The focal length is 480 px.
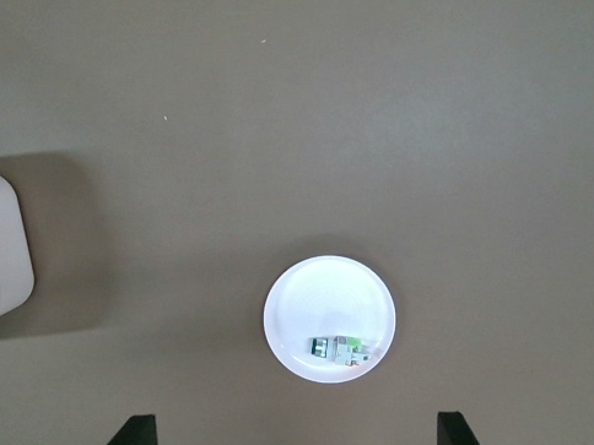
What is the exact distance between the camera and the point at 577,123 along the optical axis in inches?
24.33

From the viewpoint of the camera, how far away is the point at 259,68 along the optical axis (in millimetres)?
649

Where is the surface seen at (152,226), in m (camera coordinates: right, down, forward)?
(-0.201, 0.006, 0.682)

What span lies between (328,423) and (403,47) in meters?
0.542

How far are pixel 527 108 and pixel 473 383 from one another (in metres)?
0.393

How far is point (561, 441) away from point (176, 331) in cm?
59.3

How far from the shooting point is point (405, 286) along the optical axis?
65.9 centimetres

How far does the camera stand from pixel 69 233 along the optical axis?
69.3 cm

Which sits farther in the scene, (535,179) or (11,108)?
(11,108)

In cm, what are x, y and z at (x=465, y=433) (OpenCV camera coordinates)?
(4.7, 5.8, 12.5)

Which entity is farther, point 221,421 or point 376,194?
point 221,421

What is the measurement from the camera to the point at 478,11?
61.7 cm

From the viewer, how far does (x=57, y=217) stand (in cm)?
69.3

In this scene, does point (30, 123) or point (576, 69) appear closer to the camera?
point (576, 69)

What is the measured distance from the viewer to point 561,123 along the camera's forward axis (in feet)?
2.034

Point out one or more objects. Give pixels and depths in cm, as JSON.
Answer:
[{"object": "pink plate", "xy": [329, 320], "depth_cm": 66.6}]

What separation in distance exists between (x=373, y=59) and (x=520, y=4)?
0.666 ft

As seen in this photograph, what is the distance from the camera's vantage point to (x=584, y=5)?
604 mm
